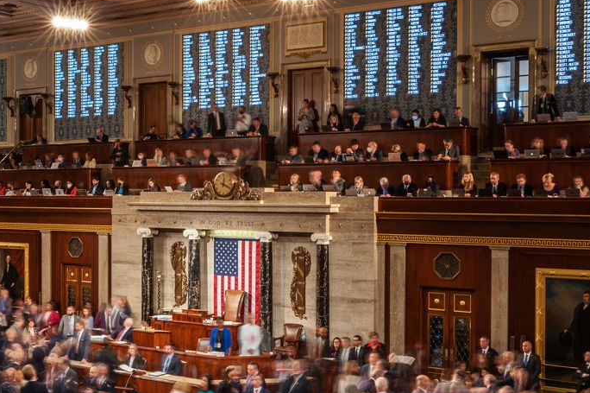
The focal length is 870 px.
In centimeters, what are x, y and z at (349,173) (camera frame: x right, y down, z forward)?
(103, -45, 1714)

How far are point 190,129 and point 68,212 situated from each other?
367cm

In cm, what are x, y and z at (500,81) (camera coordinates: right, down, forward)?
(418, -236, 1868)

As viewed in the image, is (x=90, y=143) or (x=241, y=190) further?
(x=90, y=143)

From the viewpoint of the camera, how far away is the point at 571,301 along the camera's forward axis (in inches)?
571

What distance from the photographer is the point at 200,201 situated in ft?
55.7

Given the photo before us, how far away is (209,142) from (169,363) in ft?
25.3

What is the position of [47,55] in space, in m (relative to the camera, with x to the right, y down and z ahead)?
(-7.12, -4.05, 24.30)

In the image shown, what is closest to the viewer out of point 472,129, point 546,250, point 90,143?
point 546,250

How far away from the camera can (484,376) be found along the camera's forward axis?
10712 mm

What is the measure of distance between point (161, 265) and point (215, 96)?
5.56 m

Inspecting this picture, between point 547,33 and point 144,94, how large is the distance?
395 inches

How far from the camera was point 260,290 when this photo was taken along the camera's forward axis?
16545mm

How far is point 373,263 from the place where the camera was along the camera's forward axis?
1571cm

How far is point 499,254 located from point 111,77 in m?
12.4

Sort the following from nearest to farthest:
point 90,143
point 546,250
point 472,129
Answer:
point 546,250 → point 472,129 → point 90,143

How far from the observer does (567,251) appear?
567 inches

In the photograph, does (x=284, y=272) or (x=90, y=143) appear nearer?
(x=284, y=272)

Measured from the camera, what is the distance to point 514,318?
1484cm

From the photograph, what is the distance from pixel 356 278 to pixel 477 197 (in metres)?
2.54

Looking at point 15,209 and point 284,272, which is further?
point 15,209

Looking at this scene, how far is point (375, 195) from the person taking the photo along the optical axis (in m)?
15.8

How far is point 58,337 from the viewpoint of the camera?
1468 centimetres
